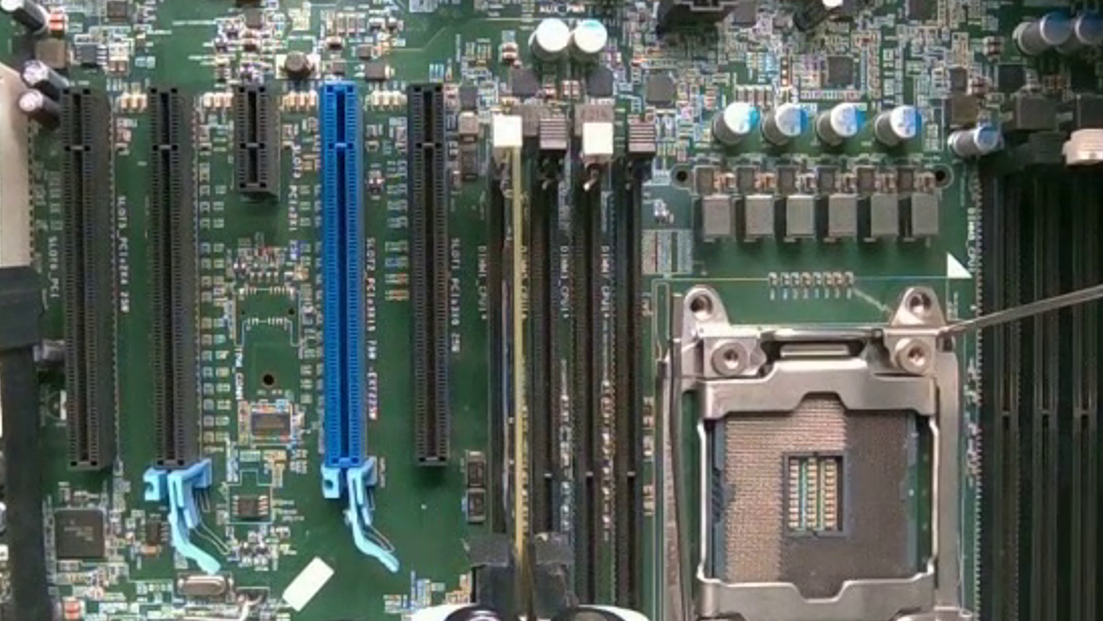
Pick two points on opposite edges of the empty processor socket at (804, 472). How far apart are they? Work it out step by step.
Actual span ≈ 7.0 cm
Endpoints: (687, 476), (959, 467)
Span in the image = √((959 − 687)² + (476 − 467)²) = 272 px
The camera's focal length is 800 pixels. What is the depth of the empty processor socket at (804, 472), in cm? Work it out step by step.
Depth = focal length × actual span ÷ span in the image = 800 × 7.0 ÷ 272 = 20.6 cm
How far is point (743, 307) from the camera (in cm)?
20.0
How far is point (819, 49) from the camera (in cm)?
20.0
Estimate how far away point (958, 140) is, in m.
0.199
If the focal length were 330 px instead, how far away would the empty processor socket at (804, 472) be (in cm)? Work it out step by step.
Depth = focal length × actual span ÷ span in the image = 330 × 7.0 ÷ 272 = 8.5 cm
